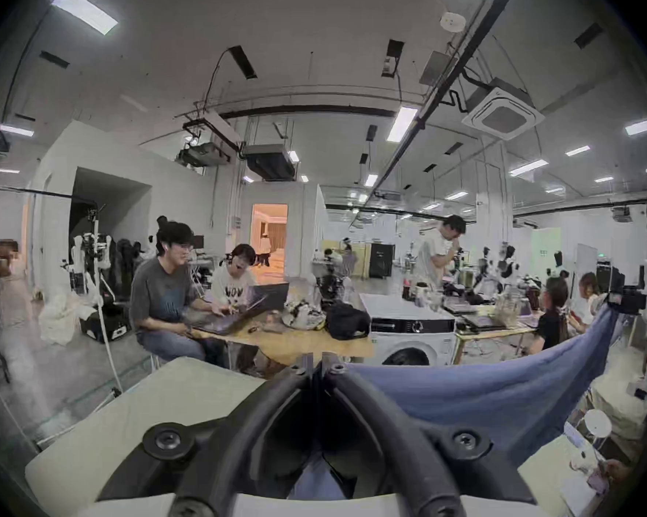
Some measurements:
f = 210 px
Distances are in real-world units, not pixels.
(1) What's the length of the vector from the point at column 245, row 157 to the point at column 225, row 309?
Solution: About 461.5 cm.
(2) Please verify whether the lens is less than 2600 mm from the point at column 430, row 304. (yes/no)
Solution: Yes.
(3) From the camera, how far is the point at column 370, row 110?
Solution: About 298.0 cm.
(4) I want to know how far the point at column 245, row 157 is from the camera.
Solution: About 455.5 cm.
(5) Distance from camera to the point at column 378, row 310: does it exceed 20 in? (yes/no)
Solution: Yes.
